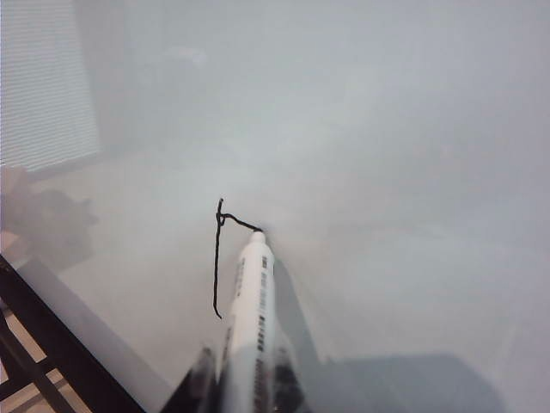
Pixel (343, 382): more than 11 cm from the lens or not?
Yes
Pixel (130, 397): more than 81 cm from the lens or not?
No
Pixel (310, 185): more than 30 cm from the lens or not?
No
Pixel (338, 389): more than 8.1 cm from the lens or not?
Yes
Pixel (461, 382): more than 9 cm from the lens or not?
Yes
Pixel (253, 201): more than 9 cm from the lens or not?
Yes
